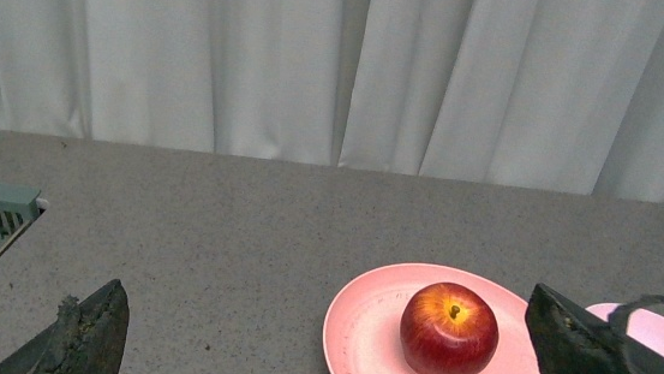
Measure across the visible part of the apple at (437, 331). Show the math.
True span ≈ 7.8 cm
Endpoints: (400, 331), (497, 331)
Span in the image = 497 - 400 = 97 px
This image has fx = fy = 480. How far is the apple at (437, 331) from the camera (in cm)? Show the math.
Distance = focal length * true span / span in the image = 480 * 7.8 / 97 = 38.6 cm
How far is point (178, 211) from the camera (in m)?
0.64
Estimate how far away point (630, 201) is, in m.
0.73
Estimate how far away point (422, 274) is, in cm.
51.6
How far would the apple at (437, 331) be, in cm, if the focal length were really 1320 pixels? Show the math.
Distance = focal length * true span / span in the image = 1320 * 7.8 / 97 = 106.1 cm
